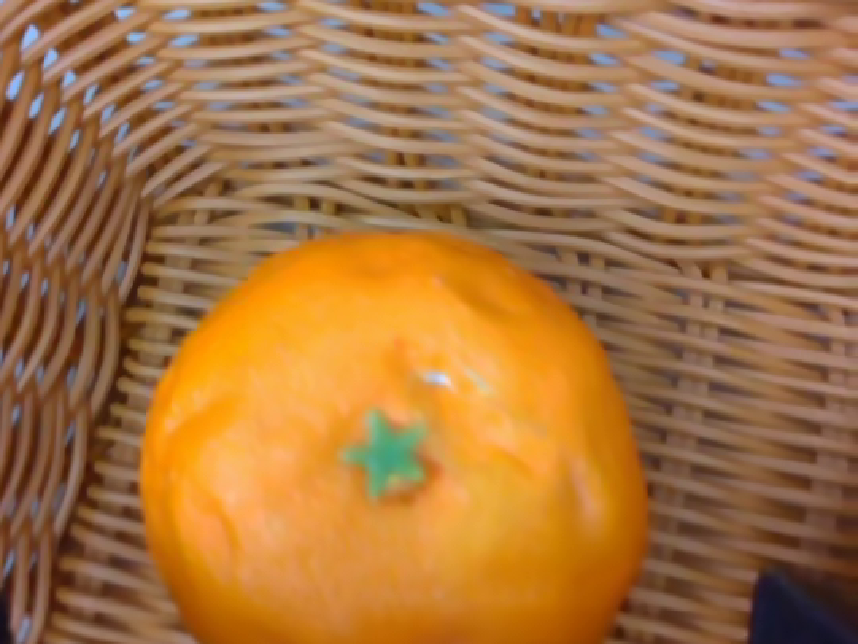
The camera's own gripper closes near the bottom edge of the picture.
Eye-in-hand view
The camera is separated from the wicker located at (69,174) by 0.17m.
Horizontally, the wicker located at (69,174) is offset from the gripper to the left.
In my own camera frame, to point at the wicker located at (69,174) I have to go up.
